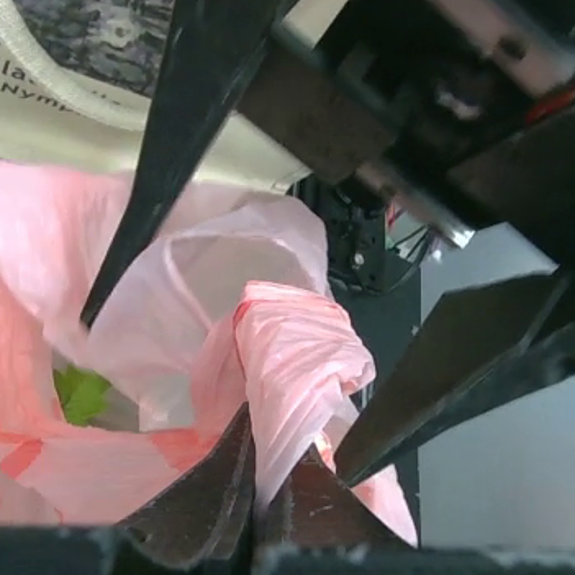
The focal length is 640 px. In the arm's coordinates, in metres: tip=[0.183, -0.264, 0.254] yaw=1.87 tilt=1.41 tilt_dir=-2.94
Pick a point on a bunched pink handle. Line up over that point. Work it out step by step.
Bunched pink handle: pixel (289, 361)
Where the gripper would land: (275, 422)
Offset right in the image ≈ -0.016 m, after correcting for the viewing angle (in raw pixels, the point is right of the landing spot)
Offset up in the image ≈ -0.004 m
Image right, in the arm's axes = (cos(yaw), sin(yaw)) = (cos(1.87), sin(1.87)) = (-0.295, 0.956)
Image up, in the arm's axes = (-sin(yaw), cos(yaw)) = (-0.956, -0.295)
Move = offset right × image right + offset up × image up = -0.016 × (-0.295, 0.956) + (-0.004) × (-0.956, -0.295) = (0.009, -0.014) m
New position = tip + move = (0.183, -0.264) + (0.009, -0.014) = (0.192, -0.278) m
Distance to move = √(0.009² + (-0.014)²) = 0.017 m
Lined up already (within 0.02 m)? 0.017 < 0.02, so yes
